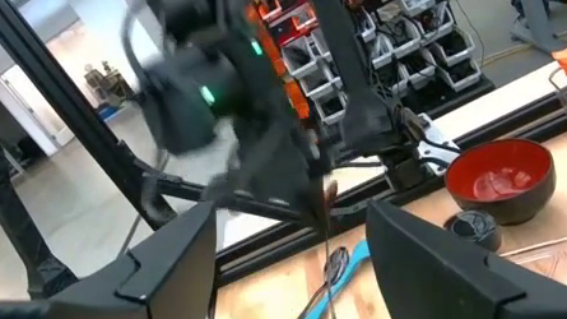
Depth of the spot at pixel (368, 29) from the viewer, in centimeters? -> Close to 206.8 cm.
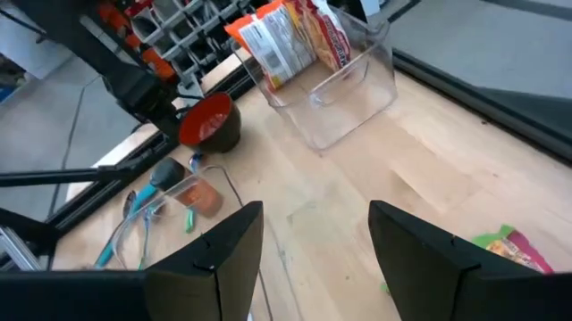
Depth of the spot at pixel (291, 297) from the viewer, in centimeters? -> Close to 31.4 cm.
